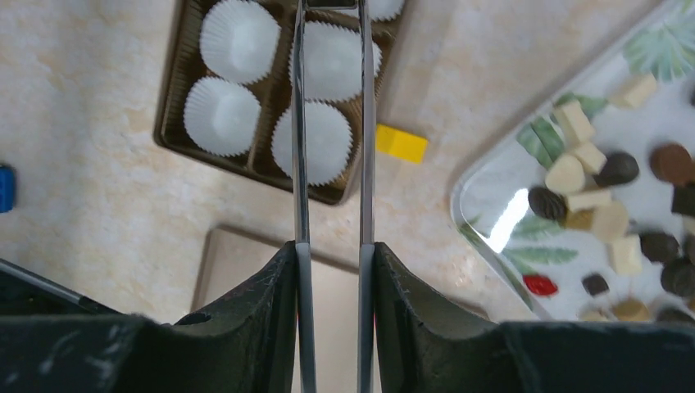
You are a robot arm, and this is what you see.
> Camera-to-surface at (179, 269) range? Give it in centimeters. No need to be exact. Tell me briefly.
The surface at (179, 269) is at a depth of 42 centimeters.
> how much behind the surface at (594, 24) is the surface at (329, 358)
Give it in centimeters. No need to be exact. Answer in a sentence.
Seen from the camera, the surface at (329, 358) lies further off than the surface at (594, 24) by about 10 centimeters.
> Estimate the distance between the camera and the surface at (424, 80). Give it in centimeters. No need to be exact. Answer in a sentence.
In this image, the depth of the surface at (424, 80) is roughly 34 centimeters.
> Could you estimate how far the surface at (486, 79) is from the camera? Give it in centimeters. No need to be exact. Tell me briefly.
The surface at (486, 79) sits 33 centimeters from the camera.
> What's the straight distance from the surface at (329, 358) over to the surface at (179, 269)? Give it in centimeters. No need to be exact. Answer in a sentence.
Measured in 3D, the distance from the surface at (329, 358) to the surface at (179, 269) is 21 centimeters.
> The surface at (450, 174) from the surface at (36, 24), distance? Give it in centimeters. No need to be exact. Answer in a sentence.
The surface at (450, 174) and the surface at (36, 24) sit about 49 centimeters from each other.
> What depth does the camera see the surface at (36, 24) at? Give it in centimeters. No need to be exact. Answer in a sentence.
The surface at (36, 24) lies at roughly 40 centimeters from the camera.
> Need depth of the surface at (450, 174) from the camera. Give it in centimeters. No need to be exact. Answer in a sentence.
Looking through the camera, the surface at (450, 174) is about 35 centimeters away.
